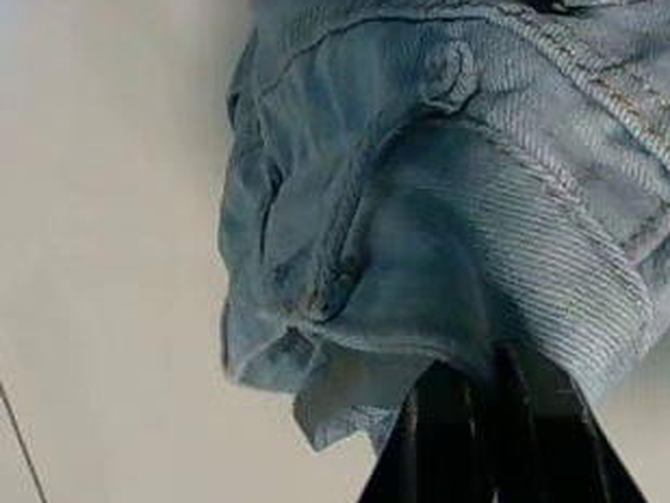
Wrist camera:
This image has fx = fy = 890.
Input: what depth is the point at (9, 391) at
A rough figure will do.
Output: 71 cm
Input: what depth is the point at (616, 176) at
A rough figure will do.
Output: 14 cm
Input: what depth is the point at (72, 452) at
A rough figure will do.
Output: 73 cm
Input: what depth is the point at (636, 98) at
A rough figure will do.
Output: 15 cm
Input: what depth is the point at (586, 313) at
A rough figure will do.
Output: 13 cm
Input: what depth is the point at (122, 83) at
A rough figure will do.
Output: 61 cm
